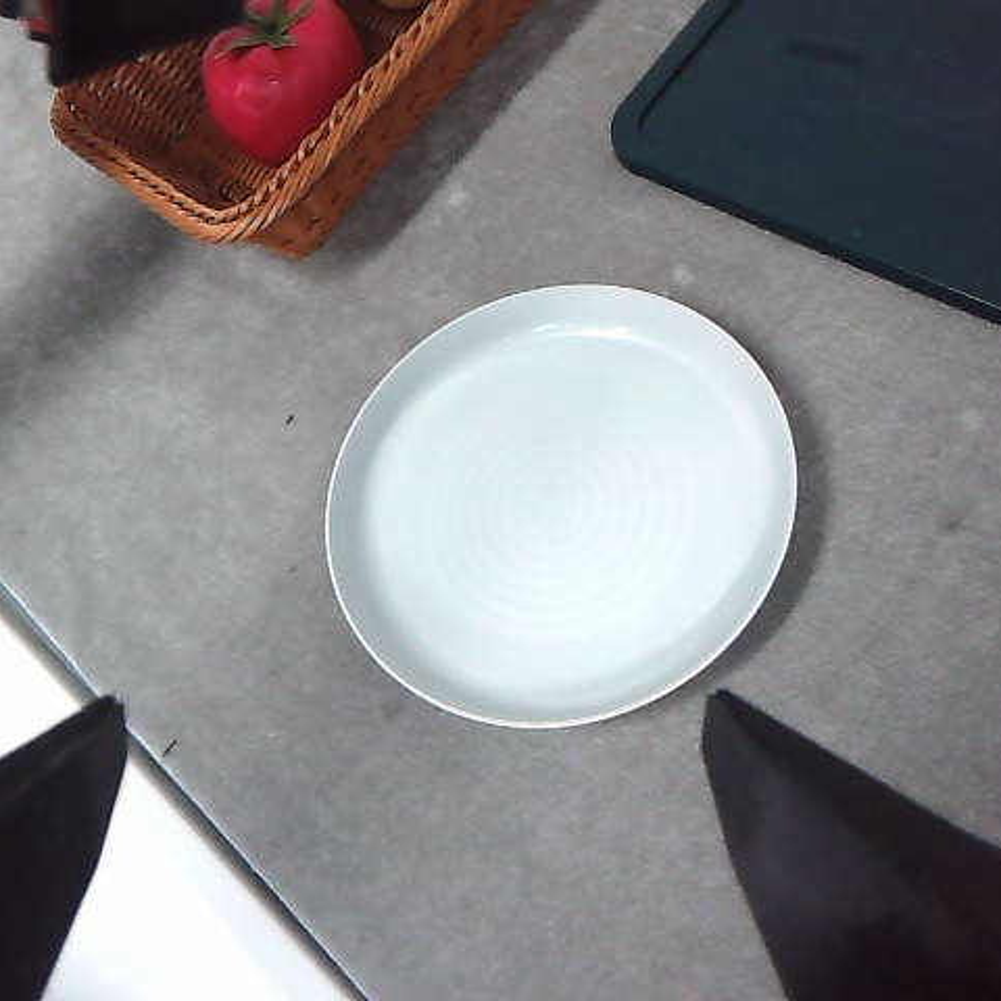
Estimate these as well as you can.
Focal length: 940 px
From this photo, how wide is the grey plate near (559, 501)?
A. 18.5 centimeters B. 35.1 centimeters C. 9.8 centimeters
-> A. 18.5 centimeters
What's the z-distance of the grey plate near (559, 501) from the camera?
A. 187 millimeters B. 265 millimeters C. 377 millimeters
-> C. 377 millimeters
